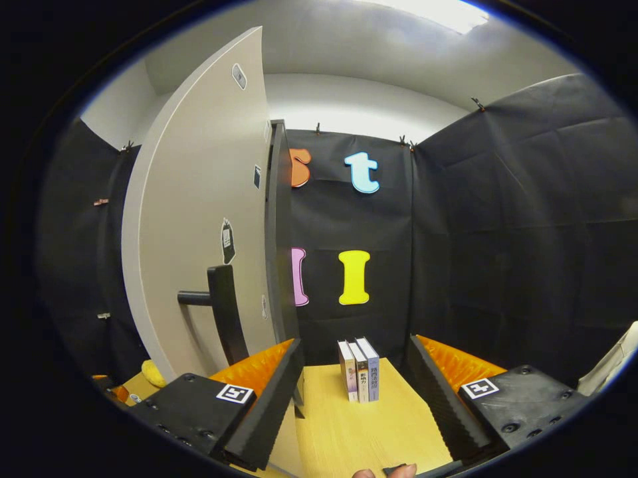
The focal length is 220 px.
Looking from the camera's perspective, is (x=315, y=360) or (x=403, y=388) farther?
(x=315, y=360)

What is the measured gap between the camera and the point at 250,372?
0.09 meters

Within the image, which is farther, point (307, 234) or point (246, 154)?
point (307, 234)

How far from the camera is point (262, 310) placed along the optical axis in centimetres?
35.5

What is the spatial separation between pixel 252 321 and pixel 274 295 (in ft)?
0.42

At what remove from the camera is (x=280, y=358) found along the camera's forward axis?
0.11m

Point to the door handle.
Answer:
(218, 312)

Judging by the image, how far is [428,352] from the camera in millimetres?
100

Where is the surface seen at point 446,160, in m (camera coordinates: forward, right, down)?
(0.856, 0.615, -0.453)

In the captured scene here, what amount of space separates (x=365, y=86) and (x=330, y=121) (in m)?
0.59

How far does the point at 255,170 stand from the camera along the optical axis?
1.170 ft

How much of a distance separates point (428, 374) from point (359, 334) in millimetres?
1044

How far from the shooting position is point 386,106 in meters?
1.22

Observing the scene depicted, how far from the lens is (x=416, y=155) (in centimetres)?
111.3

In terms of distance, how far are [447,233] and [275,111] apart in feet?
4.07

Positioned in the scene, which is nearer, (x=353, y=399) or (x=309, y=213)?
(x=353, y=399)

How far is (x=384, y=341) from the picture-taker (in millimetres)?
1001

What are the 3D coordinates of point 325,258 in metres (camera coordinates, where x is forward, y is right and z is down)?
(1.023, 0.033, 0.107)
